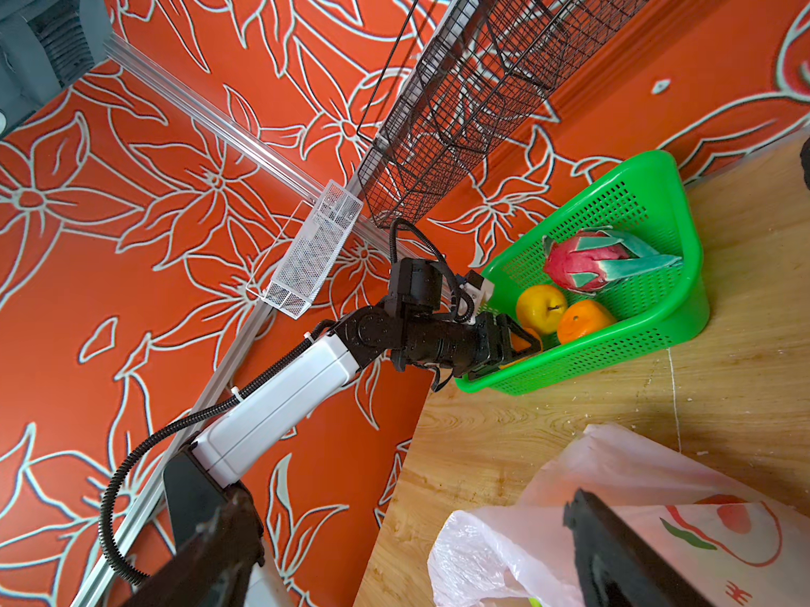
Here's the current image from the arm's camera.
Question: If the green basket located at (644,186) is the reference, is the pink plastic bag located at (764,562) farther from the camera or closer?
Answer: Closer.

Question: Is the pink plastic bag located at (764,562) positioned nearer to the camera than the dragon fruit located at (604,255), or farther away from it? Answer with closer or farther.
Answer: Closer.

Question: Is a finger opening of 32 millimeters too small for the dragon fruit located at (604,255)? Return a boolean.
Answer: True

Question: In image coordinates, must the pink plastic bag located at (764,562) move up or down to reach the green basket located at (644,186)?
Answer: Up.

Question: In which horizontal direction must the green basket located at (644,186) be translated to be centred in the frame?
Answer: Left.

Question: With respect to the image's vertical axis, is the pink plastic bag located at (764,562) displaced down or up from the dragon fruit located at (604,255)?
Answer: Down.

